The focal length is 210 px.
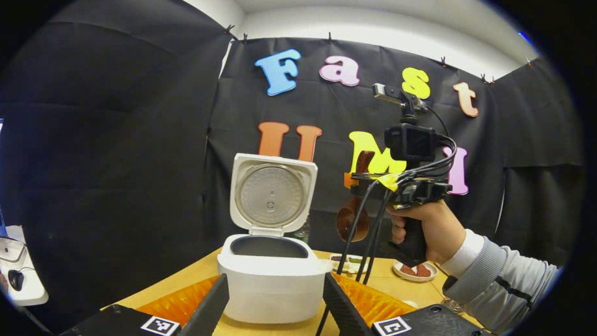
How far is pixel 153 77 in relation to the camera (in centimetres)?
63.2

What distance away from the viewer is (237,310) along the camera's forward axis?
0.913 ft

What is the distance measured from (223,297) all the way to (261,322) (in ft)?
0.977

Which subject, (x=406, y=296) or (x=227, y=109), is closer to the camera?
(x=406, y=296)

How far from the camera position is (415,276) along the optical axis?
1.812ft

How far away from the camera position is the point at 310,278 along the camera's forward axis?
294mm

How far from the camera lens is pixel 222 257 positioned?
306mm

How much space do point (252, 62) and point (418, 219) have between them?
1233 millimetres

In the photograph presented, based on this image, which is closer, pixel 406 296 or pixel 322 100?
pixel 406 296

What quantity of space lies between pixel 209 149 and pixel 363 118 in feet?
2.660

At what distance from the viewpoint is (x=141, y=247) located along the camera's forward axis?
618mm

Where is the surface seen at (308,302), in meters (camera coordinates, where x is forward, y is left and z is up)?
(0.306, -0.023, -0.280)

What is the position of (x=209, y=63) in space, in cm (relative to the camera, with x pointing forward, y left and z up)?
(92.2, 47.1, 66.9)

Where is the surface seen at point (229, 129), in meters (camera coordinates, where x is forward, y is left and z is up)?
(1.012, 0.352, 0.234)

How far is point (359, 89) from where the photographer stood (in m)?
1.004

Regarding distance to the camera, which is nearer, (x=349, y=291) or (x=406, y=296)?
(x=349, y=291)

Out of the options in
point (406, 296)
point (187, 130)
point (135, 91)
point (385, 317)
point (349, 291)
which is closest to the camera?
point (385, 317)

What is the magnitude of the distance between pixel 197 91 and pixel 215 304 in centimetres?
106.6

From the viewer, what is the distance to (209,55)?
2.985 feet

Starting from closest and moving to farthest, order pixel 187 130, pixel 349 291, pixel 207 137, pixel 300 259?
pixel 349 291 < pixel 300 259 < pixel 187 130 < pixel 207 137

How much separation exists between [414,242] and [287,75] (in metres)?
1.096

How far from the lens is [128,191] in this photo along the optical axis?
59.2 cm

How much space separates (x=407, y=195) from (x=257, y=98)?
1015 millimetres
